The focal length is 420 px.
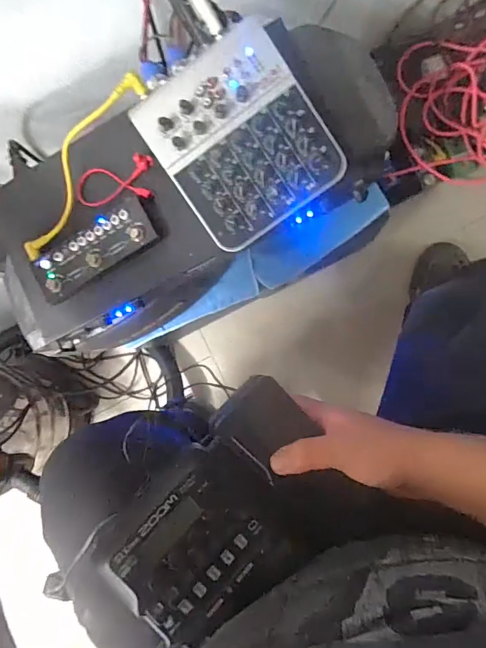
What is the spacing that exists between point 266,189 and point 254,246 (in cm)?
26.3

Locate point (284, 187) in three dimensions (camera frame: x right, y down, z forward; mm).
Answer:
(45, -147, 449)

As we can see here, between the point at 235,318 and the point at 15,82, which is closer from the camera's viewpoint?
the point at 15,82

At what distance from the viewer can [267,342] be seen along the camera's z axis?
2.963 ft

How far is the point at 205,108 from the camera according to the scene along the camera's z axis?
17.23 inches

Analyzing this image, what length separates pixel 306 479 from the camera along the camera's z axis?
0.372 meters

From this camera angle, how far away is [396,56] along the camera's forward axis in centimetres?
80.7

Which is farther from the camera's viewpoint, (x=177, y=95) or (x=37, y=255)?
(x=37, y=255)

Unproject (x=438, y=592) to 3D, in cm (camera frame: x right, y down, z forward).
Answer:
(12.6, 17.3, 27.1)

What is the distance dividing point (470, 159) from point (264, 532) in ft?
2.617

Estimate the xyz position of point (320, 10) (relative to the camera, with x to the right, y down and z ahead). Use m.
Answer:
(0.125, -0.507, 0.678)

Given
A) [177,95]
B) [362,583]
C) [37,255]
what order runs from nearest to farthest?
[362,583] → [177,95] → [37,255]

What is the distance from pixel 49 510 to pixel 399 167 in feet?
2.686

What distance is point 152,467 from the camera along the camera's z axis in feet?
1.315

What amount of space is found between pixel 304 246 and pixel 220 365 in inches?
14.25

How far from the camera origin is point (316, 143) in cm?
44.0

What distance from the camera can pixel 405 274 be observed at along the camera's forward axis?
0.891 m

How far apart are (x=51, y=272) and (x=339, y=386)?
0.620 metres

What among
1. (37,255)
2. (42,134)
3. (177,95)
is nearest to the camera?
(177,95)

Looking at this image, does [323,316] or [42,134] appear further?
[323,316]

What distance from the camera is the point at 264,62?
430mm

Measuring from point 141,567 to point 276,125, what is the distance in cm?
43.4

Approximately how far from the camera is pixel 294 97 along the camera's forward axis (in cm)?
43.5
